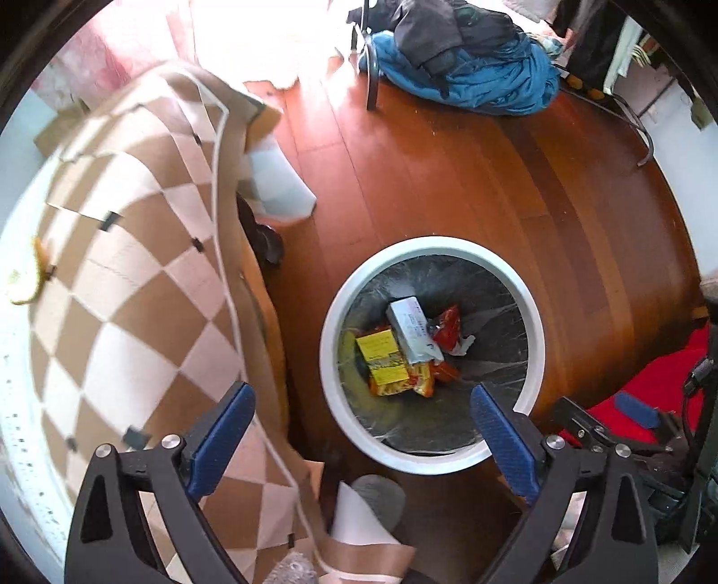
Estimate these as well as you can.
depth reading for the white carton	41.5 cm.
estimated width of the white carton	4.8 cm.
true length of the white carton	10.2 cm.
the white-rimmed trash bin observed depth	30.5 cm.
